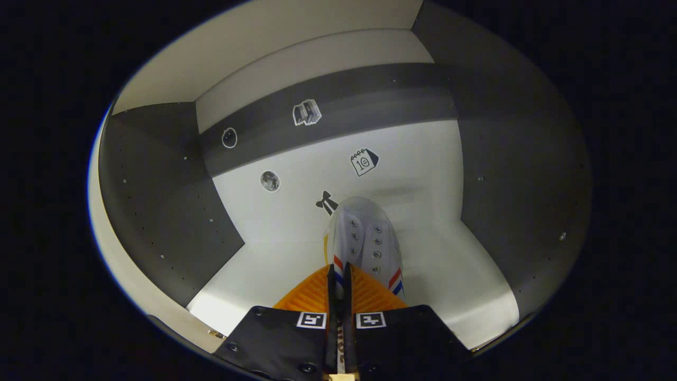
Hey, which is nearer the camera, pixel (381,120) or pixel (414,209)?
pixel (381,120)

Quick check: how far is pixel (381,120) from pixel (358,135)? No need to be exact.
about 0.04 meters

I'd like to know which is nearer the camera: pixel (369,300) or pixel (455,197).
pixel (369,300)

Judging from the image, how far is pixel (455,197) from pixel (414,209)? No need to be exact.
about 0.08 meters

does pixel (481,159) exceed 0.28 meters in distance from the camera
no

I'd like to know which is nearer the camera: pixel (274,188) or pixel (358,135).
pixel (358,135)

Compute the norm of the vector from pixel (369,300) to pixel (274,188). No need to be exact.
about 0.25 meters

